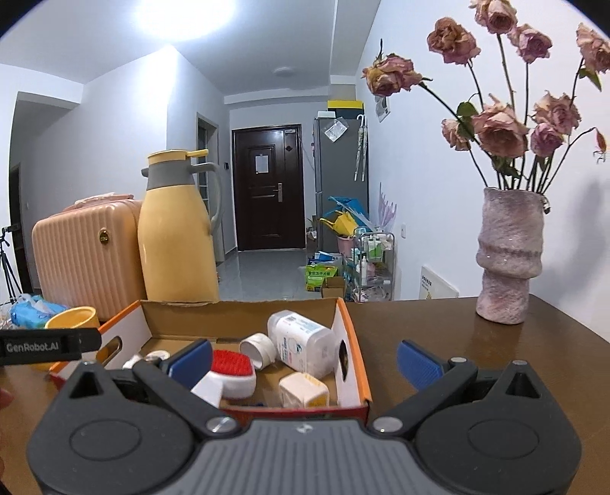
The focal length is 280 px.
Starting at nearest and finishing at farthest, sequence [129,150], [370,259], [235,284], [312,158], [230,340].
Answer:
1. [230,340]
2. [370,259]
3. [129,150]
4. [235,284]
5. [312,158]

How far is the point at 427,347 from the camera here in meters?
0.387

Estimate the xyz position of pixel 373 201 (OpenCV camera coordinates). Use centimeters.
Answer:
(65.1, -70.7, 264.2)

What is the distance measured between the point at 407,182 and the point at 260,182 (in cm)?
330.4

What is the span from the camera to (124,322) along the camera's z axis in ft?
1.176

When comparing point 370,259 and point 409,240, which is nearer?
point 409,240

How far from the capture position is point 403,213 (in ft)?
5.681

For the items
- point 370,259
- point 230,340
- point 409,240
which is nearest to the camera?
point 230,340

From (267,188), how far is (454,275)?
390.8cm

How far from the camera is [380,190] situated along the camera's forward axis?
2293mm

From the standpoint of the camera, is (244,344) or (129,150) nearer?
(244,344)

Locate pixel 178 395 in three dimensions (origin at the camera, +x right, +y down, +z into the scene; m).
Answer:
(-0.034, 0.032, 0.065)

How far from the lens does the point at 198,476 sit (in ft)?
0.126

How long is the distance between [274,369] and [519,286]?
43.3 centimetres

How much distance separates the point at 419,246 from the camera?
58.38 inches

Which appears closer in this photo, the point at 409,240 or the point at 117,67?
the point at 409,240

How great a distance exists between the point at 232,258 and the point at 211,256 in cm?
401.8

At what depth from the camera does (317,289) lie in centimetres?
276.1

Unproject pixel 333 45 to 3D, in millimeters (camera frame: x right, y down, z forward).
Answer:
(285, -2379, 2216)

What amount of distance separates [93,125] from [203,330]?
11.060 ft

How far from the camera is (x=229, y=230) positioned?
4.424 metres

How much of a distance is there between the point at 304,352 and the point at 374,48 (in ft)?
8.672

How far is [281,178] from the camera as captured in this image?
443.9 centimetres
